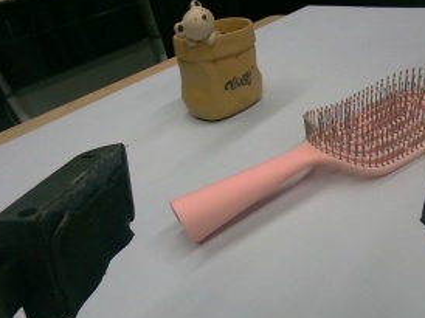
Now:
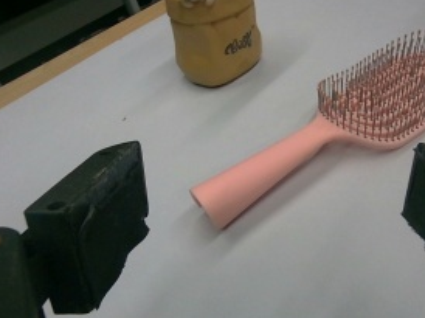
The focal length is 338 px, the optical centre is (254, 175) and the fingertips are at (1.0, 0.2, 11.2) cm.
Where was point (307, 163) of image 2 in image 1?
[292, 187]
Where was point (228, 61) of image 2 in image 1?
[228, 96]
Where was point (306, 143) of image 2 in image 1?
[289, 165]
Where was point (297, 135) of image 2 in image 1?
[281, 158]
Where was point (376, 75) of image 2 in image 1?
[363, 107]
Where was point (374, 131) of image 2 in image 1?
[358, 157]
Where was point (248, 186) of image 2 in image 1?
[228, 202]
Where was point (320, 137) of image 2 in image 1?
[303, 160]
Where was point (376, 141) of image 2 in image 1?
[359, 167]
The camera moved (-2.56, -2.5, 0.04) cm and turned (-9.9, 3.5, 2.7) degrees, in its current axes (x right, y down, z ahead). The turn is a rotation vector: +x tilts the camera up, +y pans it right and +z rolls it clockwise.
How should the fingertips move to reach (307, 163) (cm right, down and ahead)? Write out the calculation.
Match in image 1: (292, 187)
Lens distortion: small
Corrected for the turn = (292, 187) rotated by (9.9, -3.5, -2.7) degrees = (271, 127)
Shift in x = 271 - 307 = -36 px
Pixels from centre = 271 - 254 = 17 px
Depth = (focal length * move right - pixels from centre * move ahead) / shift = (338 * (-2.56) - 17 * 0.04) / (-36) = (-865.28 - 0.68) / (-36) = -865.96 / (-36) = 24.1 cm
Right of the camera = (x - centre x) * depth / focal length = (307 - 254) * 24.1 / 338 = 3.8 cm
Down from the camera = (y - centre y) * depth / focal length = (163 - 175) * 24.1 / 338 = -0.9 cm
From the fingertips = (right, down, depth) - fingertips = (3.8, -0.9, 24.1) - (1.0, 0.2, 11.2) = (2.8, -1.1, 12.9) cm
Would closing now pinch that exact spot? no
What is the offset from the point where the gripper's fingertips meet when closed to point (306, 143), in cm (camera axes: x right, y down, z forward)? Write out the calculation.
Match in image 1: (289, 165)
Lens distortion: small
Corrected for the turn = (289, 165) rotated by (9.9, -3.5, -2.7) degrees = (267, 105)
Shift in x = 267 - 306 = -39 px
Pixels from centre = 267 - 254 = 13 px
Depth = (focal length * move right - pixels from centre * move ahead) / shift = (338 * (-2.56) - 13 * 0.04) / (-39) = (-865.28 - 0.52) / (-39) = -865.8 / (-39) = 22.2 cm
Right of the camera = (x - centre x) * depth / focal length = (306 - 254) * 22.2 / 338 = 3.4 cm
Down from the camera = (y - centre y) * depth / focal length = (143 - 175) * 22.2 / 338 = -2.1 cm
From the fingertips = (right, down, depth) - fingertips = (3.4, -2.1, 22.2) - (1.0, 0.2, 11.2) = (2.4, -2.3, 11.0) cm
Would closing now pinch that exact spot? no
